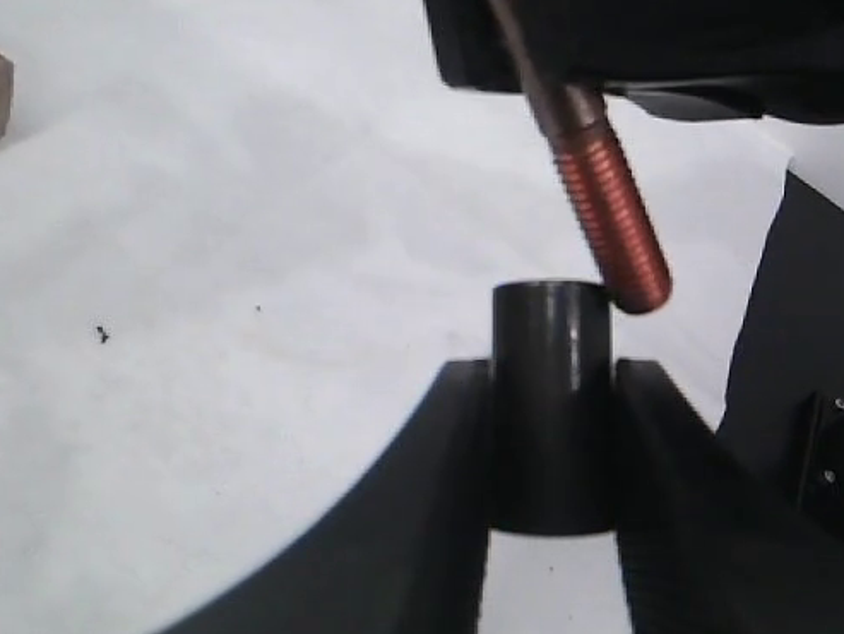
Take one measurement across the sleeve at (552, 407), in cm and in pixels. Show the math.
Physical span ≈ 3.1 cm
Opposite edges: (552, 281), (552, 535)
Span in the image = 535 - 281 = 254 px
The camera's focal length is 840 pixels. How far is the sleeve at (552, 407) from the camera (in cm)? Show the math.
Depth = focal length * physical span / span in the image = 840 * 3.1 / 254 = 10.3 cm
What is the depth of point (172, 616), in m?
0.326
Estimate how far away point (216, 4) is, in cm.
57.6
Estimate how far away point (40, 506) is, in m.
0.330
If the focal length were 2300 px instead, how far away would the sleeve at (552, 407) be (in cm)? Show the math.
Depth = focal length * physical span / span in the image = 2300 * 3.1 / 254 = 28.1 cm
